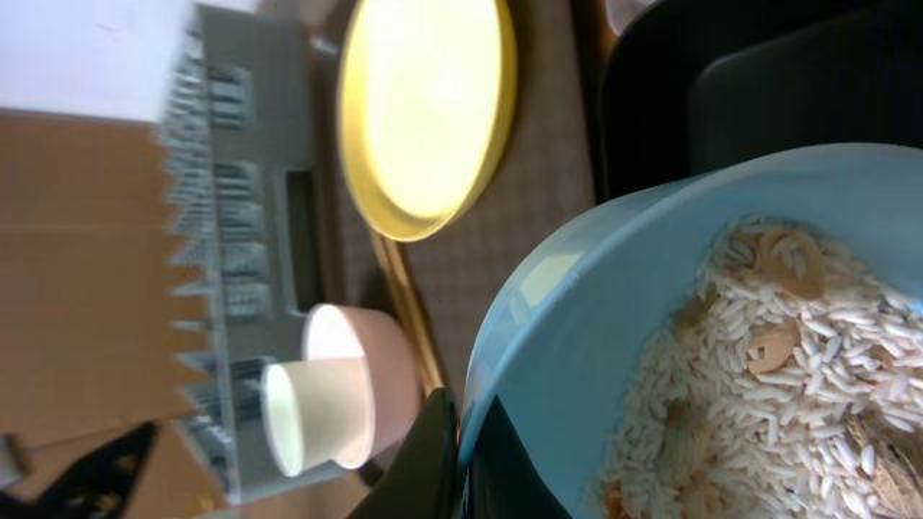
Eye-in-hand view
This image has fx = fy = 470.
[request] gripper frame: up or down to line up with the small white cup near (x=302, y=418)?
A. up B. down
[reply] B. down
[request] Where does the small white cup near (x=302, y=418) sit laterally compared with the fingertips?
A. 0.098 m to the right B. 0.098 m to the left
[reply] B. 0.098 m to the left
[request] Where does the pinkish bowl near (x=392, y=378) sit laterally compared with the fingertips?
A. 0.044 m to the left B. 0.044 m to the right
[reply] A. 0.044 m to the left
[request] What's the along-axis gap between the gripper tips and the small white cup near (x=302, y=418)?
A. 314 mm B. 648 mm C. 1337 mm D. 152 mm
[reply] D. 152 mm
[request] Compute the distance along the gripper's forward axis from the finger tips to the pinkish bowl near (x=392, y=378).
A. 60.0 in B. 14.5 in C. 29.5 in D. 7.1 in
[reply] D. 7.1 in
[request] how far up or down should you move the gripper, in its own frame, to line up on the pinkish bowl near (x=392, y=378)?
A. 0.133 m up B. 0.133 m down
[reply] B. 0.133 m down
